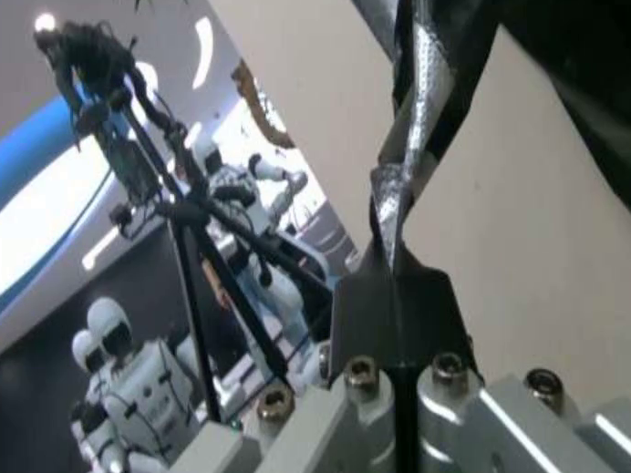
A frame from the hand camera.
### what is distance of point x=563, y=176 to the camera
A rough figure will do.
Depth: 425 mm.

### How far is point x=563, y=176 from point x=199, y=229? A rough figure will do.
888 mm or so.

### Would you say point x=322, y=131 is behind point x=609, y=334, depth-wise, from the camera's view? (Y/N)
Y.

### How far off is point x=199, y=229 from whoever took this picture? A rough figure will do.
The depth is 1135 mm.

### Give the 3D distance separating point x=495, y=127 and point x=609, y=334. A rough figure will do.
The distance is about 219 mm.

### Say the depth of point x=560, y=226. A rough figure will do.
I'd say 454 mm.

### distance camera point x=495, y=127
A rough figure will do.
Roughly 453 mm from the viewpoint.

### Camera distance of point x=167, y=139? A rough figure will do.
The camera is 1357 mm from point x=167, y=139.

